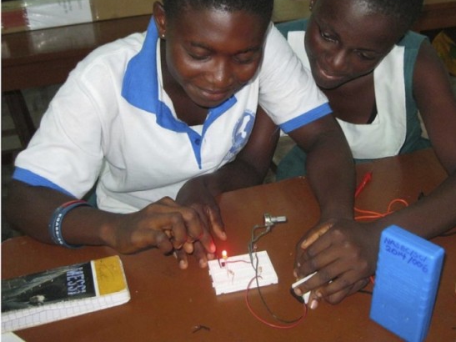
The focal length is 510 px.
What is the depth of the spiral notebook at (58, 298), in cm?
84.3
